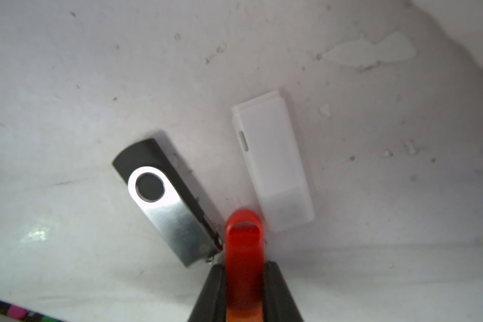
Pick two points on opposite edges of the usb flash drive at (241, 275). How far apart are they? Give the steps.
Physical size ≈ 1.6 cm
Edges: (226, 275), (263, 275)
Size in pixels = 263 - 226 = 37 px
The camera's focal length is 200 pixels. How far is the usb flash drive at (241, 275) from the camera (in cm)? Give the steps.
Distance from the camera = focal length * physical size / size in pixels = 200 * 1.6 / 37 = 8.6 cm
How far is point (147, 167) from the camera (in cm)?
7.6
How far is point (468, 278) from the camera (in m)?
0.097
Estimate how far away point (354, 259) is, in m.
0.095
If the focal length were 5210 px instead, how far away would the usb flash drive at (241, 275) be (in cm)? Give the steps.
Distance from the camera = focal length * physical size / size in pixels = 5210 * 1.6 / 37 = 225.3 cm
